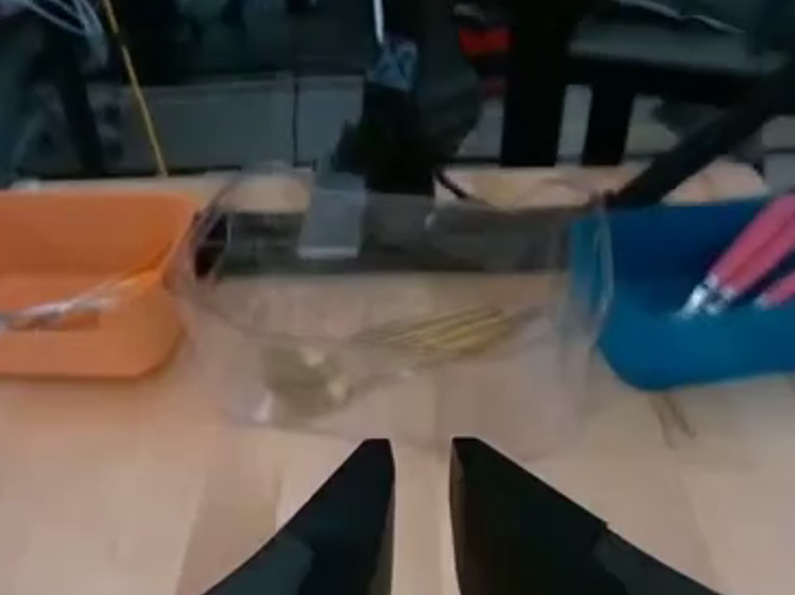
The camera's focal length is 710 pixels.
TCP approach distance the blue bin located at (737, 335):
0.313 m
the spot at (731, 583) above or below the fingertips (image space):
Below
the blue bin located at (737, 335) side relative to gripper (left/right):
Right
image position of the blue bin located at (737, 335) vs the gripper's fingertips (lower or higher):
Higher
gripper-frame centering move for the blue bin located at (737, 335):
Right: 0.228 m / down: 0.088 m
